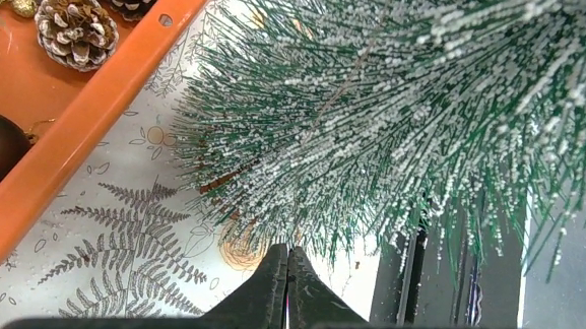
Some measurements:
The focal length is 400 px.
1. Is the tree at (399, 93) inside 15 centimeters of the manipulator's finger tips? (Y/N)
Y
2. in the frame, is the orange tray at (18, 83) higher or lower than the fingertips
higher
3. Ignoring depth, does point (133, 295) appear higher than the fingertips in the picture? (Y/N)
N
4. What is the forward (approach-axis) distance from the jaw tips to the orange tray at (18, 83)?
127 millimeters
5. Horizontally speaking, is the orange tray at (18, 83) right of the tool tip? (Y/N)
N
